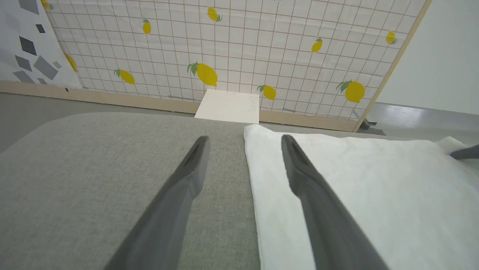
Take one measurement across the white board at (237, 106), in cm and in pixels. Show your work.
Physical span ≈ 22.2 cm
Opposite edges: (200, 103), (259, 109)
Apparent span = √((259 - 200)² + (109 - 103)²) = 59 px
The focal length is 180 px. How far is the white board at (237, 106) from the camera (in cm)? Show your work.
Depth = focal length × physical span / apparent span = 180 × 22.2 / 59 = 67.7 cm
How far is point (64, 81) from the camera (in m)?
0.807
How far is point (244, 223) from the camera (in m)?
0.157
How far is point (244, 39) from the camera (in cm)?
63.9
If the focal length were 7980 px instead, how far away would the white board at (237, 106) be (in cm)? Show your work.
Depth = focal length × physical span / apparent span = 7980 × 22.2 / 59 = 3002.6 cm
